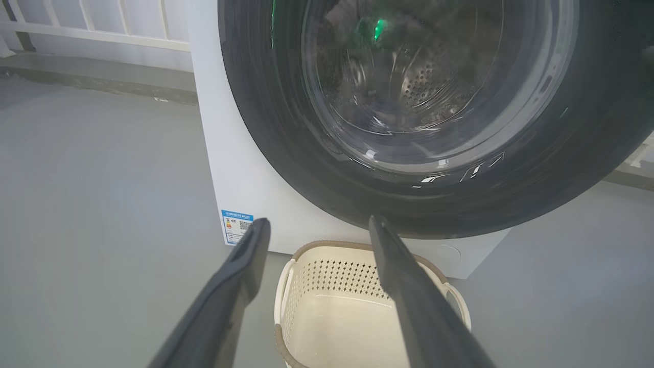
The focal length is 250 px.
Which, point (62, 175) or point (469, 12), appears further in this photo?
point (62, 175)

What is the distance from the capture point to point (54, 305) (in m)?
0.395

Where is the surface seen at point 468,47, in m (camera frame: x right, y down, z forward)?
(0.189, -0.176, 0.329)

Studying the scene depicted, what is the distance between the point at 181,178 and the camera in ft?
2.247

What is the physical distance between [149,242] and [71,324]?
18.0cm

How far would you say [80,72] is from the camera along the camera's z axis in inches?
36.27

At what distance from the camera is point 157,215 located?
58.0cm

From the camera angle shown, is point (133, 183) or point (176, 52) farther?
point (176, 52)

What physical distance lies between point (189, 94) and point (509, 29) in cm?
95.1

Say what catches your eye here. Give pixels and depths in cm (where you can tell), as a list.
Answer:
- basket [337,250]
- washing machine [230,169]
- white railing [92,30]: 93.0 cm

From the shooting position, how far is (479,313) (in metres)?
0.518

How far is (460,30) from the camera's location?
319 millimetres

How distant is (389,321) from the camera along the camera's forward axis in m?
0.471

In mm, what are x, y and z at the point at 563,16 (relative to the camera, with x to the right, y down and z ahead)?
(265, -182, 264)

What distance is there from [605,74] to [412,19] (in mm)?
225

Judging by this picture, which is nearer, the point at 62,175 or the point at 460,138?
the point at 460,138

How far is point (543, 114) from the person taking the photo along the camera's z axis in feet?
1.021

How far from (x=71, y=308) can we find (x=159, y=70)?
37.49 inches
